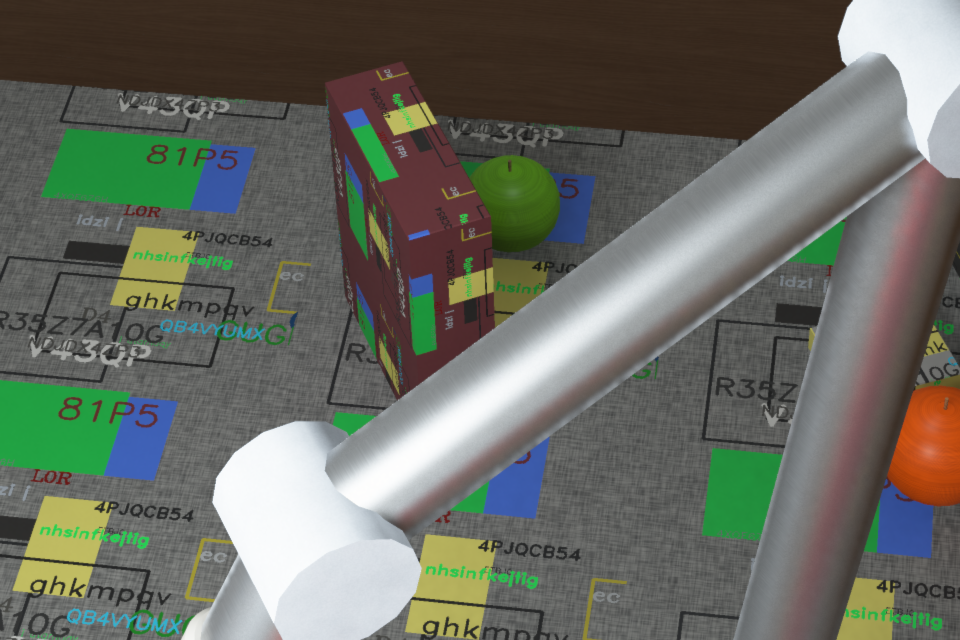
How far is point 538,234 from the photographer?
199.7 centimetres

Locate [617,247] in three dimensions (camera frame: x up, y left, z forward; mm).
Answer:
(29, -55, 1055)

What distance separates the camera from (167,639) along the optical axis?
1785 millimetres

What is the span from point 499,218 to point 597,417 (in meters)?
0.177

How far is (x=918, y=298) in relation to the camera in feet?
3.656

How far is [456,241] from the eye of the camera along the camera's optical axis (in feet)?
5.753

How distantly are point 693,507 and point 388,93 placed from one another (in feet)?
1.177

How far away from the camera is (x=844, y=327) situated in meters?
1.134

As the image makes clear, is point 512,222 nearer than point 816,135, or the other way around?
point 816,135

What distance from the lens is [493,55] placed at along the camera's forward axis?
3354mm

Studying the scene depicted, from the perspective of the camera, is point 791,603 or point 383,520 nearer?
point 383,520

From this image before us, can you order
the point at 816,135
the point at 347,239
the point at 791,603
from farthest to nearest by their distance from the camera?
the point at 347,239, the point at 791,603, the point at 816,135

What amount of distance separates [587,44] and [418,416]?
2.348 m

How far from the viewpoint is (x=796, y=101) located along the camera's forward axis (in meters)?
3.278

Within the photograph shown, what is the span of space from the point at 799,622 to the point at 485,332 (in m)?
0.606

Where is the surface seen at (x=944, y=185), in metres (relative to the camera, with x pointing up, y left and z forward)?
(0.054, -0.188, 1.070)

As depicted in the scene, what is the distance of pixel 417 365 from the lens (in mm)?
1824

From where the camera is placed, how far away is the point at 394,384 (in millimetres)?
1918

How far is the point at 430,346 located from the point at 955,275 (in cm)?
43.7

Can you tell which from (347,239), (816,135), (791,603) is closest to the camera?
(816,135)

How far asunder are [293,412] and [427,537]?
0.506ft

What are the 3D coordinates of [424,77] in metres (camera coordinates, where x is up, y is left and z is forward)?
(0.305, 0.070, 3.328)

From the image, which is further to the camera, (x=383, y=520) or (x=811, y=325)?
(x=811, y=325)
